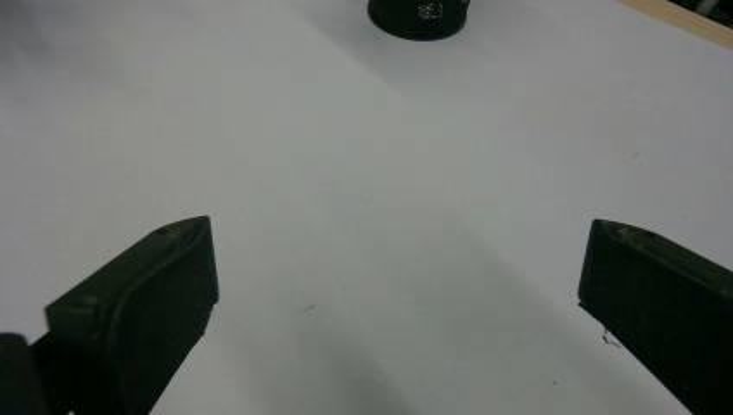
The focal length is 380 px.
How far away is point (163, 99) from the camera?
247 mm

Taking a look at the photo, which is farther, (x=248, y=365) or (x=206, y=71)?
(x=206, y=71)

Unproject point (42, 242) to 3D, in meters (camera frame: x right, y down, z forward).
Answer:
(-0.161, 0.017, 0.185)

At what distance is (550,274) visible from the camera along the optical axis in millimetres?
187

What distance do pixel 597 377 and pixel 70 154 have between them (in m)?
0.298

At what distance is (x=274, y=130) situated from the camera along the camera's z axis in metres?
0.235

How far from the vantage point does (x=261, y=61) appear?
0.897 ft

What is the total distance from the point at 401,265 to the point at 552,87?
18.3cm

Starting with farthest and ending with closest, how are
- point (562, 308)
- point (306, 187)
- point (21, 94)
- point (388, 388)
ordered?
point (21, 94), point (306, 187), point (562, 308), point (388, 388)

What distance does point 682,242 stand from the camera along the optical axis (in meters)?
0.200

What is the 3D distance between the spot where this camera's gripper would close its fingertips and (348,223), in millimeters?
88

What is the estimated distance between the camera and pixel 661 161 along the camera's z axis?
23.2 centimetres

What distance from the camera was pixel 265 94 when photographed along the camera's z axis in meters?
0.254

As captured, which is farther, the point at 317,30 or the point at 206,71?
the point at 317,30

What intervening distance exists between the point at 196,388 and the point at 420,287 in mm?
106

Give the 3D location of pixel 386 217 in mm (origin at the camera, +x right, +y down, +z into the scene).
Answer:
(12, 5, 202)

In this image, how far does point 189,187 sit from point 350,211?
9.0 centimetres

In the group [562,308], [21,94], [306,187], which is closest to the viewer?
[562,308]

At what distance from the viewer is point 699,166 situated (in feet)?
0.759

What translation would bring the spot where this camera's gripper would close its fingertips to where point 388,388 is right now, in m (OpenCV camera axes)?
(0.001, 0.067, 0.044)

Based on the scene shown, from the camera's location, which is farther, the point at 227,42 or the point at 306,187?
the point at 227,42

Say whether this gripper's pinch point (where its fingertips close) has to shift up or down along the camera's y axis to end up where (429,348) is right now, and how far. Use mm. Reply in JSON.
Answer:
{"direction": "down", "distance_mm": 54}

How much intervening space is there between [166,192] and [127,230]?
0.028 metres

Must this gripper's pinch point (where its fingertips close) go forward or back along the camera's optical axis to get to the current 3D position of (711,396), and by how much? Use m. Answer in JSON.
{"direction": "back", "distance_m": 0.046}

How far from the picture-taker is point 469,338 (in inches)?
6.64

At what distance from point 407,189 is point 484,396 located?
0.359 ft

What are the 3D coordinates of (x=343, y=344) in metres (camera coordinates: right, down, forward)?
(-0.010, 0.060, 0.165)
